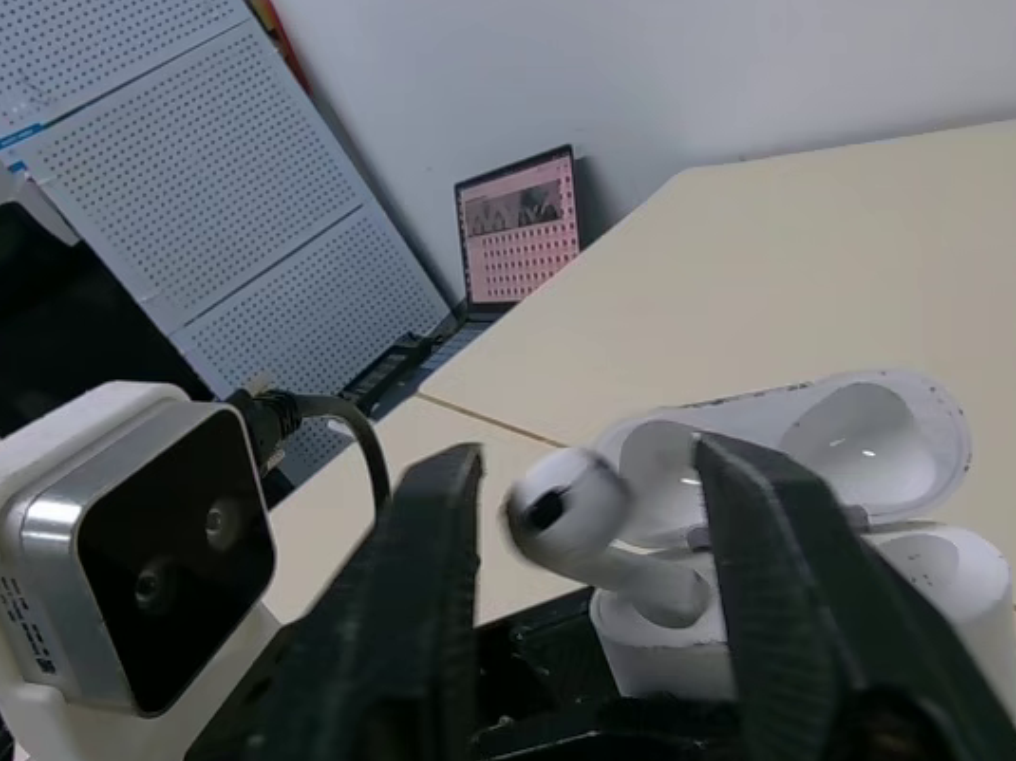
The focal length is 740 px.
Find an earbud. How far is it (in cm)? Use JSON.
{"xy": [570, 505], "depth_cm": 9.9}
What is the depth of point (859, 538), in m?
0.073
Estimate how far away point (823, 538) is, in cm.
7.2
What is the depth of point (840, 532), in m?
0.073
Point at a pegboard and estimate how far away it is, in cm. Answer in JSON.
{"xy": [38, 21], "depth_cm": 109.9}
